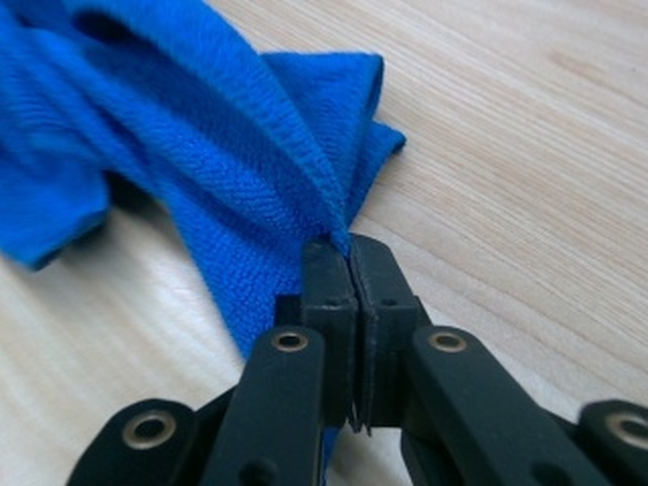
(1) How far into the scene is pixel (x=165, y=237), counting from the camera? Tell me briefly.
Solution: The depth is 144 millimeters.
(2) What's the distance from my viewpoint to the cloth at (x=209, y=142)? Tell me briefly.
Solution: It's roughly 118 millimeters from the lens.
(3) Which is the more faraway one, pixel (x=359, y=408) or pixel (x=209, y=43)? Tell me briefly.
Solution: Farther: pixel (x=209, y=43)
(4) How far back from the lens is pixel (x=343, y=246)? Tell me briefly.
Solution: 106 millimeters, roughly.
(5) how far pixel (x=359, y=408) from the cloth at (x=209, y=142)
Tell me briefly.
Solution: ~78 millimeters
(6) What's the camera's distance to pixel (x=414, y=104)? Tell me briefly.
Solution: 168 millimeters, roughly.
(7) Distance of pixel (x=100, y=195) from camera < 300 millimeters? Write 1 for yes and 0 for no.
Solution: 1
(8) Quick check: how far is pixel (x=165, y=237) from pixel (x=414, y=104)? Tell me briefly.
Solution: Close to 104 millimeters.
